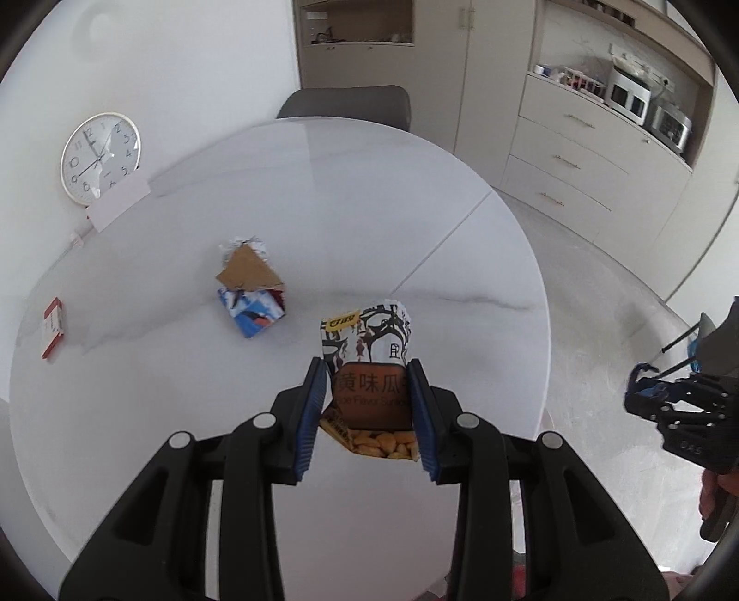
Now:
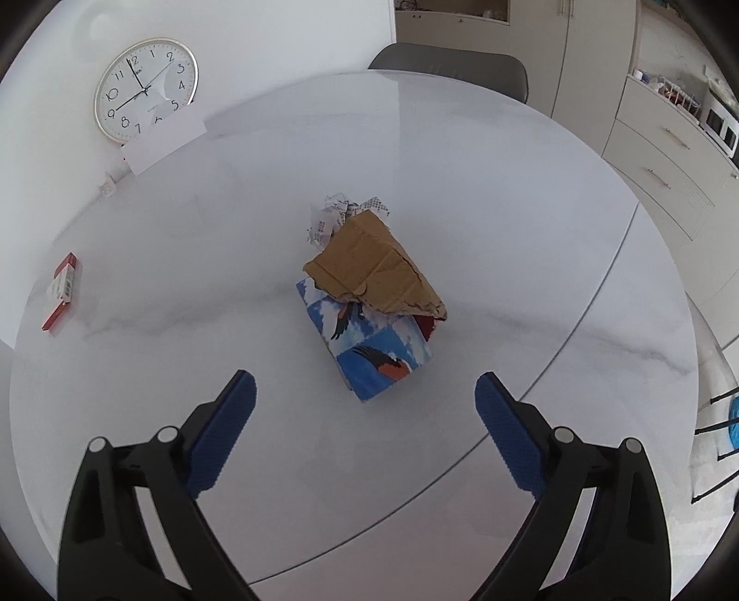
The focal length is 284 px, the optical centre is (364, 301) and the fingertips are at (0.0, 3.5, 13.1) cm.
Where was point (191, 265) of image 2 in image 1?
[155, 292]
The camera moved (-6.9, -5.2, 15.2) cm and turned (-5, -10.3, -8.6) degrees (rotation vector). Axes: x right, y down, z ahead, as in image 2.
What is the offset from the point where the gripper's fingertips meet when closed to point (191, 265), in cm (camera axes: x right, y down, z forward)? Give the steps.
In image 1: (155, 292)
Lens distortion: too large to triangulate
Depth ≈ 25.2 cm
Right of the camera ≈ -17.8 cm
Down from the camera ≈ -3.7 cm
Offset = (right, down, depth) - fingertips = (-17.8, -3.7, 25.2) - (0.0, 3.5, 13.1) = (-17.8, -7.2, 12.1) cm
Between the fingers? no
